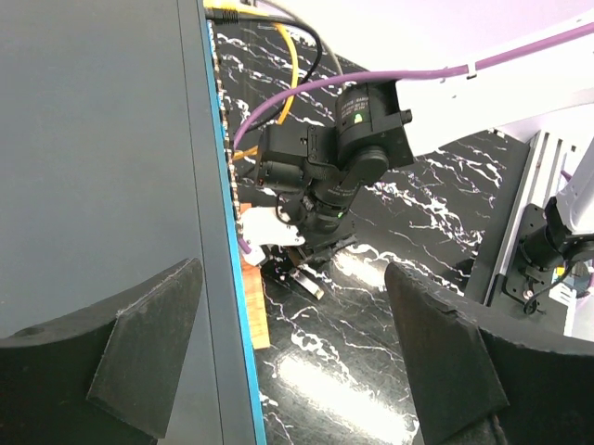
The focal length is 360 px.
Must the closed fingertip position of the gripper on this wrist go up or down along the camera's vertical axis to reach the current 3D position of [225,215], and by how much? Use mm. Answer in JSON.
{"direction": "up", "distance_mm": 26}

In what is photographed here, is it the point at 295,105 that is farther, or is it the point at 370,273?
the point at 295,105

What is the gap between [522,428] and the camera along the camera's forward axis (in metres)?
0.065

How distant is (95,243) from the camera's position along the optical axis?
205 mm

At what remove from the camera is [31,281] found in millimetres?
191

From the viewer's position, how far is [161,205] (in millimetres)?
220

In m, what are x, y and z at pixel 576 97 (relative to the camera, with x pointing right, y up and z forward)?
(0.217, 0.100, 0.279)

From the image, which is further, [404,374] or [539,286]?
[539,286]

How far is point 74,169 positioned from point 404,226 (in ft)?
1.653

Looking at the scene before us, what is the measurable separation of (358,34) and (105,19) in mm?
648

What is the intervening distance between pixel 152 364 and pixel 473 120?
1.001 feet

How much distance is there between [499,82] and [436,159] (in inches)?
16.66

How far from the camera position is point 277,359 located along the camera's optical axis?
488 mm

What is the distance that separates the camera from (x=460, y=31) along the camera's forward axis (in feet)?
2.284

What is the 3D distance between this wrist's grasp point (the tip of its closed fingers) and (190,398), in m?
0.088

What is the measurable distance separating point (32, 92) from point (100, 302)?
0.735ft

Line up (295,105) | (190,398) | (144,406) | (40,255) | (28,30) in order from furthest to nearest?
(295,105), (28,30), (40,255), (190,398), (144,406)

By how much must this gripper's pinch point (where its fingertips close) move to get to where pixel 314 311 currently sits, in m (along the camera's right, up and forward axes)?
(0.025, -0.106, 0.375)

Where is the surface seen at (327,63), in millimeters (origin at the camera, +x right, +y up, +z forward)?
(62, 349, 774)

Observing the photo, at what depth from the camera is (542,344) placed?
69 mm

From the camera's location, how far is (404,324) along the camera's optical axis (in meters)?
0.130

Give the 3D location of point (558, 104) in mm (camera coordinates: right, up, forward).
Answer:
(207, 97, 285)

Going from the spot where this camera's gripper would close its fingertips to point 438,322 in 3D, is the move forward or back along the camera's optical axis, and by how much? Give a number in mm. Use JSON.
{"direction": "back", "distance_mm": 50}

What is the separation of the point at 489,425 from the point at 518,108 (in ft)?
0.963

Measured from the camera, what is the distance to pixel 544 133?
2.509ft

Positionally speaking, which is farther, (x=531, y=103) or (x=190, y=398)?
(x=531, y=103)

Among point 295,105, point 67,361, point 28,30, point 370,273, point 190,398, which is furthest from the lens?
point 295,105
